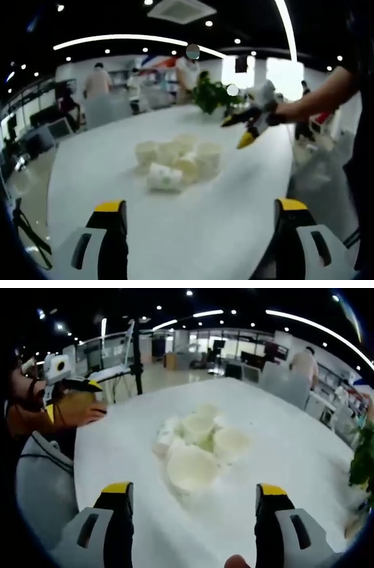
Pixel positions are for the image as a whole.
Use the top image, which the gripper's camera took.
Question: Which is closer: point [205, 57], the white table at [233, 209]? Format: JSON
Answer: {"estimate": "white table at [233, 209]"}

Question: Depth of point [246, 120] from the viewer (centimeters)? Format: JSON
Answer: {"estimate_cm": 37.5}

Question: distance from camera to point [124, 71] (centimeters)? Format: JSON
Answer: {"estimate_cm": 404.3}

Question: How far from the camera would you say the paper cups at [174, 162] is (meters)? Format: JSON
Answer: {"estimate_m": 0.350}

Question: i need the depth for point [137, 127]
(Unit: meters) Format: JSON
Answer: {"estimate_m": 0.846}

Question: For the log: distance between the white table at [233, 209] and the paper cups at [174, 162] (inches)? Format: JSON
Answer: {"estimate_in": 7.7}

